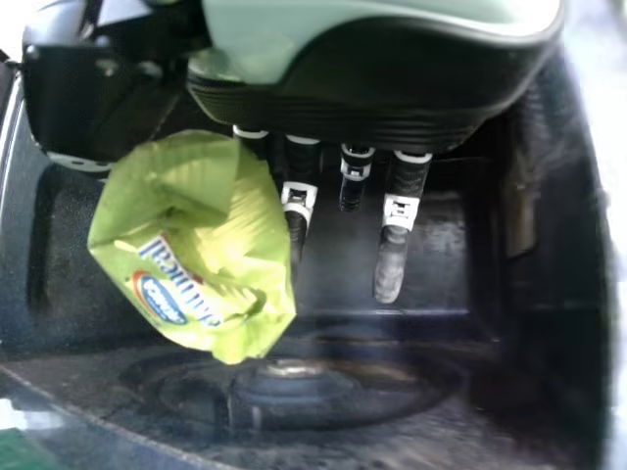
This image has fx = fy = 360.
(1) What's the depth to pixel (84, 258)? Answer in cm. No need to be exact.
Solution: 26
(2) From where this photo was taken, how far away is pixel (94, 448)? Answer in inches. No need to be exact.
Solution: 4
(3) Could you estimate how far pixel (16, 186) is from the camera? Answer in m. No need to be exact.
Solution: 0.19
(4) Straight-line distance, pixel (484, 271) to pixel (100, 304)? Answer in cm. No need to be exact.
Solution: 36
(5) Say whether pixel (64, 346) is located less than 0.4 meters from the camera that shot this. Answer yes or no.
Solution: yes
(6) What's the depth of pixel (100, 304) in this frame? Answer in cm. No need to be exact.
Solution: 27
